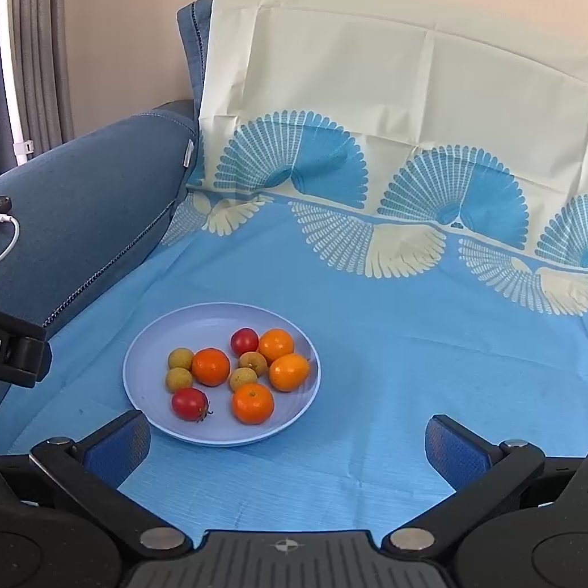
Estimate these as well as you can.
[request] Could the gripper sweep through the whole left half of the photo and hit the small yellow fruit seen at (x=180, y=359)?
[reply] yes
[request] Would the centre of the photo get closer to the light blue plate seen at (x=199, y=326) if the light blue plate seen at (x=199, y=326) were nudged slightly rightward?
[reply] yes
